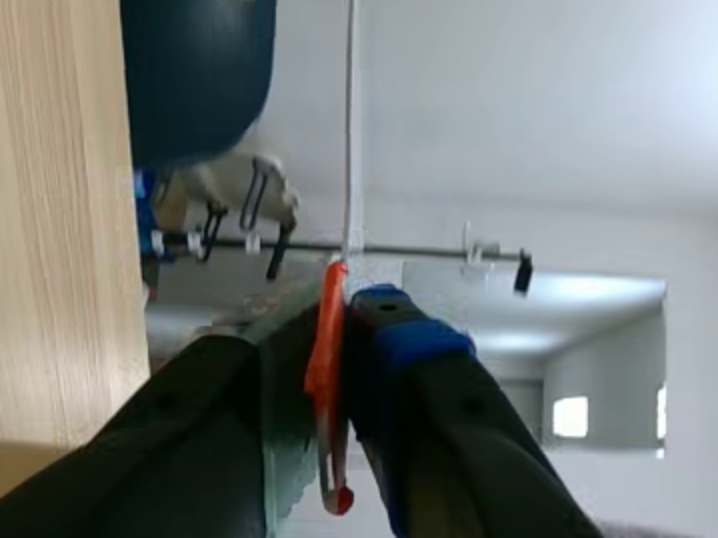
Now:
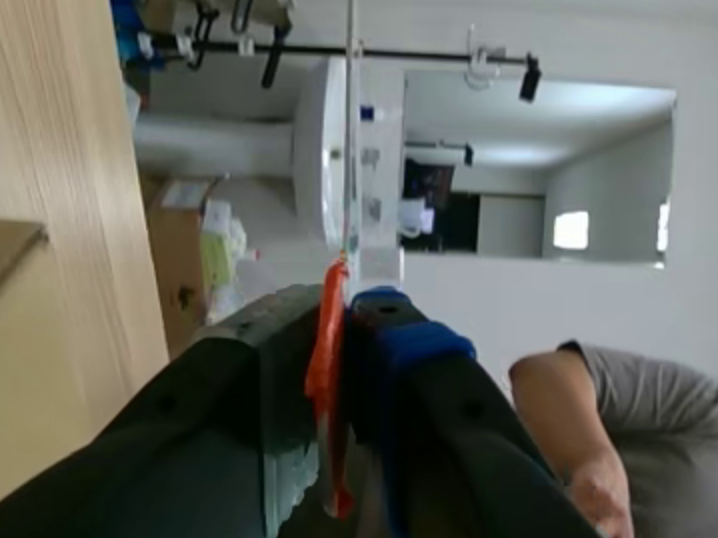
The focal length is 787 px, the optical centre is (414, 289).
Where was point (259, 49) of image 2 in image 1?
[264, 245]
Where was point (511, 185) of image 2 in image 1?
[509, 371]
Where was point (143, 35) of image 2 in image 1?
[155, 232]
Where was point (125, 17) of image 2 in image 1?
[142, 215]
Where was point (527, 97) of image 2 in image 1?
[521, 288]
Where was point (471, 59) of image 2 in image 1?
[466, 255]
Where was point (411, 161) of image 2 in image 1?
hidden
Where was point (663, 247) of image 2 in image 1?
[662, 433]
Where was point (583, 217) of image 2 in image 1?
[581, 402]
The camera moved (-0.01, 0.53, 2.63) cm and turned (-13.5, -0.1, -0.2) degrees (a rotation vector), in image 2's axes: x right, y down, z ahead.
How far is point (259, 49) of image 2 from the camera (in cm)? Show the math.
In image 1: (264, 245)
Lens distortion: small
Without the rotation = (264, 245) rotated by (13.5, 0.1, 0.2) degrees = (260, 52)
Parallax in y = 52 − 49 = 3 px, too small to triangulate
Depth ≈ 167.9 cm
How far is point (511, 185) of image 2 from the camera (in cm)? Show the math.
In image 1: (509, 371)
Lens distortion: small
Without the rotation = (509, 371) rotated by (13.5, 0.1, 0.2) degrees = (511, 185)
Parallax in x = 511 − 511 = 0 px, too small to triangulate
Depth ≈ 249.1 cm
